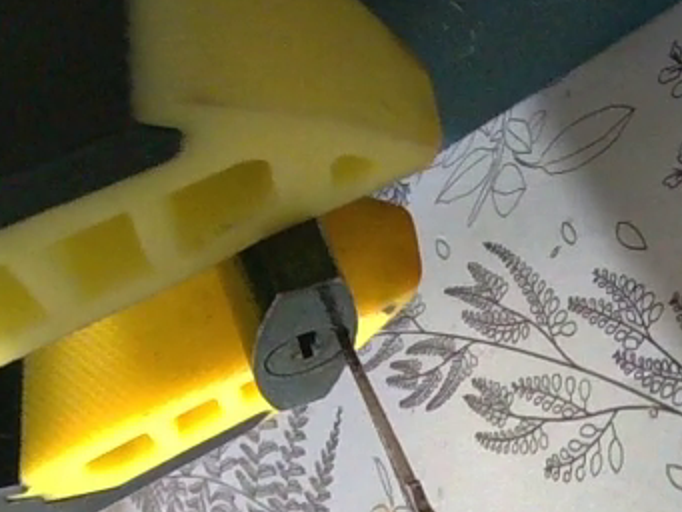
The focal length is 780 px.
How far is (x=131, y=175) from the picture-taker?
68 mm

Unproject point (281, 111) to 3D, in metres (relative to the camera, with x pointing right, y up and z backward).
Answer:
(-0.005, 0.013, -0.073)

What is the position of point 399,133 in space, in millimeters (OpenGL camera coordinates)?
(6, 13, -85)

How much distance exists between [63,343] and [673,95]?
0.093 meters

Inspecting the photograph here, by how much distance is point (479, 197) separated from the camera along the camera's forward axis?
0.491 feet

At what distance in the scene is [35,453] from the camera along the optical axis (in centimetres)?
10.4

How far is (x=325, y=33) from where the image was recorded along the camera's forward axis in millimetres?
83

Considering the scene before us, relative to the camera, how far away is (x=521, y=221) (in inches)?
5.42

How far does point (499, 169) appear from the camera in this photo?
145mm

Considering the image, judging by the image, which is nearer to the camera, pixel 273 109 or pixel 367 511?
pixel 273 109

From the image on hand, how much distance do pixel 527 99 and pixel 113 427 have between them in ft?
0.293

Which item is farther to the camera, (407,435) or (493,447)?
(407,435)

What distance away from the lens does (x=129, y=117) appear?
0.064 meters

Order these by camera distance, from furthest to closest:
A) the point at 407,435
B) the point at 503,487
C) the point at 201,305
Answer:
the point at 407,435 → the point at 503,487 → the point at 201,305

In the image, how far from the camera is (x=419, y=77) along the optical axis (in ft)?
0.304

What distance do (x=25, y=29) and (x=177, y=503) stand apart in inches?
8.62

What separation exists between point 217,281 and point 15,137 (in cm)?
4.5

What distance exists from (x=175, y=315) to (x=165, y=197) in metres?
0.037

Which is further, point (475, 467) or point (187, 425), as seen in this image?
point (475, 467)

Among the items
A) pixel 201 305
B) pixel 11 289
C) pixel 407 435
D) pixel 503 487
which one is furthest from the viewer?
pixel 407 435

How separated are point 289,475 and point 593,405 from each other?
102 millimetres

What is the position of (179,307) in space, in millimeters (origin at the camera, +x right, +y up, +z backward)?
(-21, -7, -106)

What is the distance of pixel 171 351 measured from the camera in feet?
0.345
